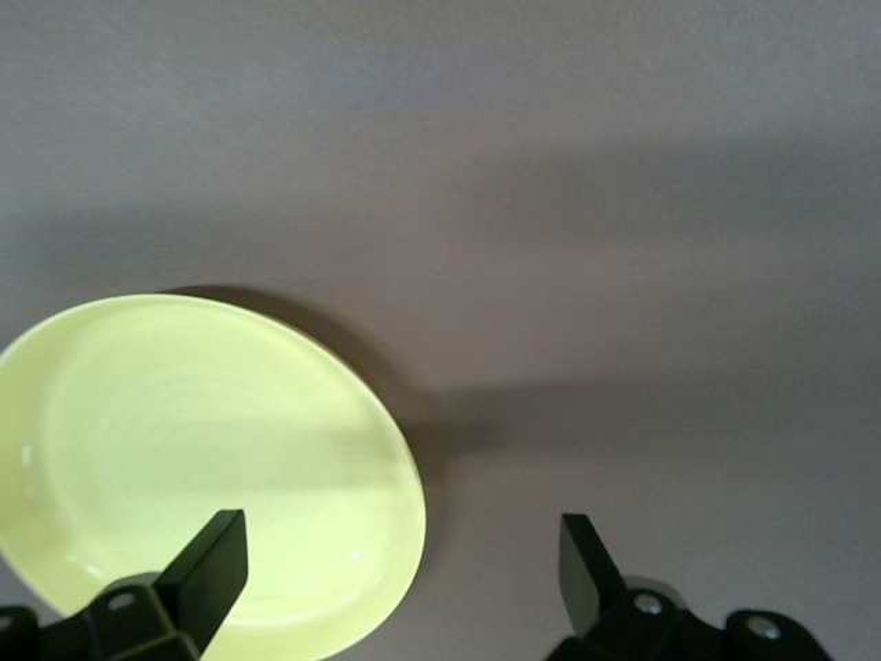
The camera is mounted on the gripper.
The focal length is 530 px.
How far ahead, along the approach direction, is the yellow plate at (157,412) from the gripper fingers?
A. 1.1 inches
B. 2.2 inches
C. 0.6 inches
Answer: B. 2.2 inches
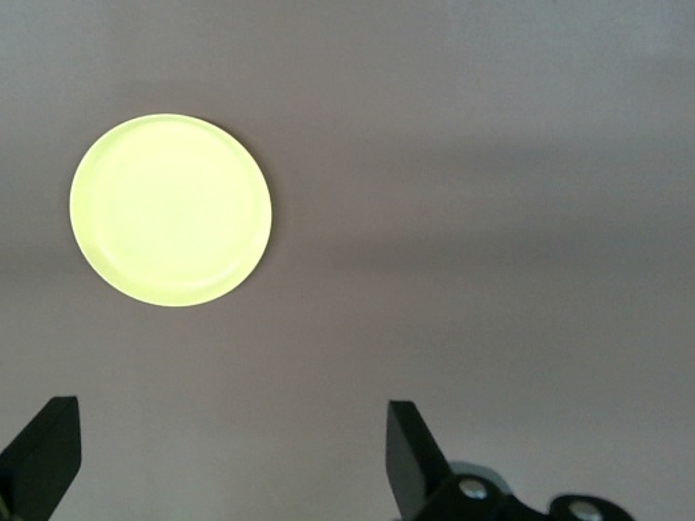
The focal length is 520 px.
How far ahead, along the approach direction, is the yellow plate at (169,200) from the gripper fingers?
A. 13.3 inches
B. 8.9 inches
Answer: A. 13.3 inches
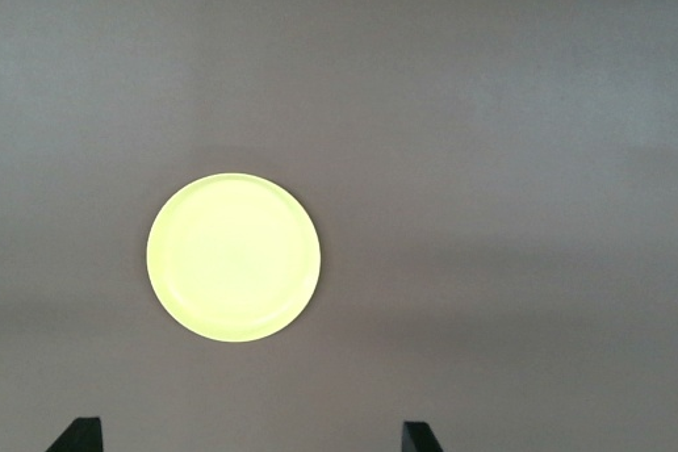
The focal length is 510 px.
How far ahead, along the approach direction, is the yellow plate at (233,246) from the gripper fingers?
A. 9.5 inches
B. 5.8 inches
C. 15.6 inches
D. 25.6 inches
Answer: C. 15.6 inches
